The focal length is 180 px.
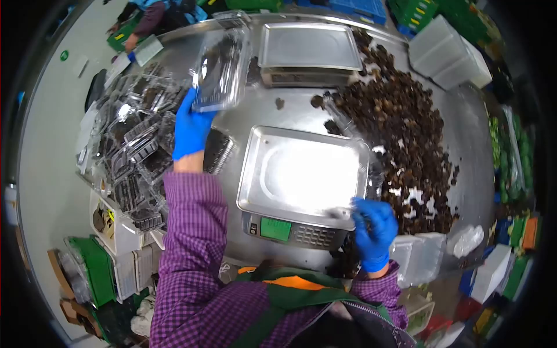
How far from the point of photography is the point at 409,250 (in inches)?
16.21

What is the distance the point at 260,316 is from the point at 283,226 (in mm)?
327

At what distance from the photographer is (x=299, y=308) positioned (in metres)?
0.199

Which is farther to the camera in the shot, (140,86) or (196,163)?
(140,86)

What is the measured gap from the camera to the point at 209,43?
314 millimetres

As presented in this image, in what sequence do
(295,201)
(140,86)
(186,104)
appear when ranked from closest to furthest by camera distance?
(186,104) < (295,201) < (140,86)

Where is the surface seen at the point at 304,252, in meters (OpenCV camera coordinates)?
(0.094, 0.266, 0.540)

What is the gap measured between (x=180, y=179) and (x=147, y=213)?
1.565ft

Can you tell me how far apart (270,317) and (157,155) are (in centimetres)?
64.7

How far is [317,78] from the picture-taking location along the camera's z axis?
533 millimetres

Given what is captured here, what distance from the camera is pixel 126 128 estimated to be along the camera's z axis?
54.8cm

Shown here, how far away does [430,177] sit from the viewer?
0.477m

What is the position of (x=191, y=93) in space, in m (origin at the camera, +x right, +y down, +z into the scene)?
(-0.169, -0.154, 0.300)

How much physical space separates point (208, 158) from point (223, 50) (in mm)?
359

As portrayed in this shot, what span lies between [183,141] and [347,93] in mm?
531

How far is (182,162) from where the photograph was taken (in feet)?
1.019

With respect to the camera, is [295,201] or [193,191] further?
[295,201]

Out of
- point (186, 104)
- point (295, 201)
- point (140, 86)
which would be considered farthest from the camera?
point (140, 86)

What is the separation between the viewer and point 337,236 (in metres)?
0.470

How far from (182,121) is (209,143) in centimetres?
26.7

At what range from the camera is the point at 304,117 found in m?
0.582

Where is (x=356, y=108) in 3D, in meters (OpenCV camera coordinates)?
(0.273, -0.217, 0.539)
